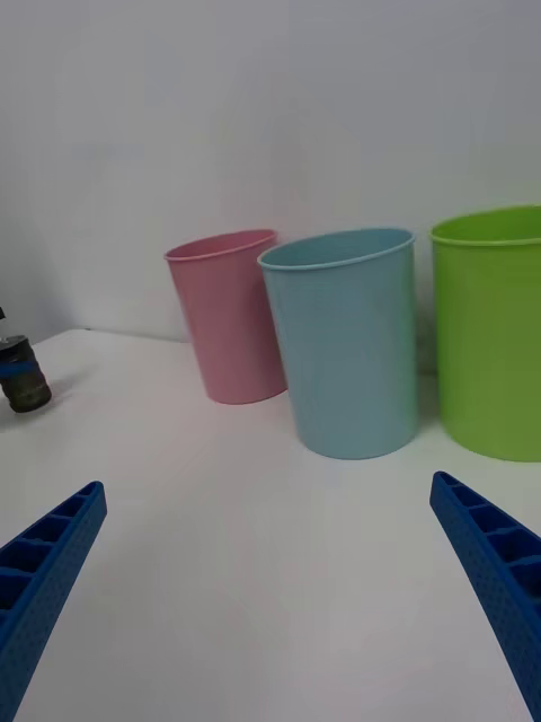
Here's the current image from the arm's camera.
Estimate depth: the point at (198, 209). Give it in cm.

70.1

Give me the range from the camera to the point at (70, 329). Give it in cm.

111.6

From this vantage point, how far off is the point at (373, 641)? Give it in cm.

31.1

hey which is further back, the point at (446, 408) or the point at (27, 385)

point at (27, 385)

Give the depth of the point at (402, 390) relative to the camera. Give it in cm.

45.6

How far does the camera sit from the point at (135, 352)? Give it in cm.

90.3

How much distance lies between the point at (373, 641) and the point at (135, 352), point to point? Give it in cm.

71.8

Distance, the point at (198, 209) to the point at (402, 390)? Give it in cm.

44.2

